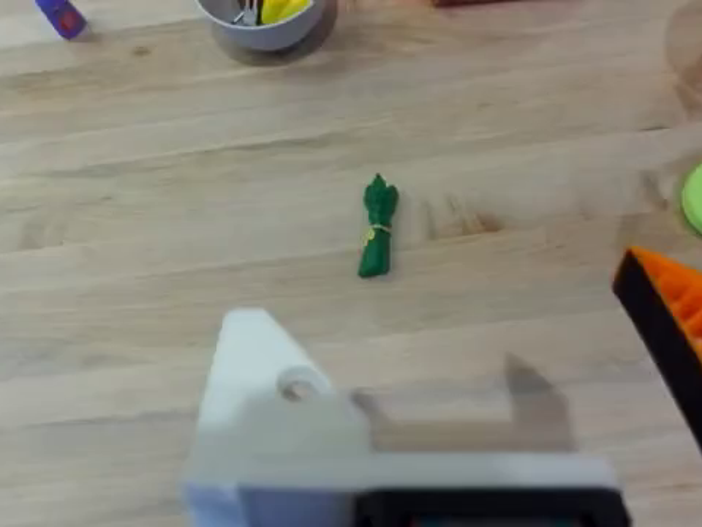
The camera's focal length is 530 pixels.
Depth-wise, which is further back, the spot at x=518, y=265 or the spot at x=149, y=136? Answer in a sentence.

In terms of distance to the camera, between the spot at x=518, y=265 and the spot at x=149, y=136 the larger belongs to the spot at x=149, y=136.

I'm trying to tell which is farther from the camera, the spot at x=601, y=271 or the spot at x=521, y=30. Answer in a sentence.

Ranking the spot at x=601, y=271 and the spot at x=521, y=30 by depth, the farther comes out as the spot at x=521, y=30.

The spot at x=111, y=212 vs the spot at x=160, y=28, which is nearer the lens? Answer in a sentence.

Of the spot at x=111, y=212 and the spot at x=160, y=28, the lower depth value goes to the spot at x=111, y=212.

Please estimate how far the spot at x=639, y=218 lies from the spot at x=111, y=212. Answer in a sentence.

The spot at x=639, y=218 and the spot at x=111, y=212 are 57.8 cm apart.

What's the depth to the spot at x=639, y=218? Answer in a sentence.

From where the picture was taken, the spot at x=639, y=218 is about 54.3 cm away.

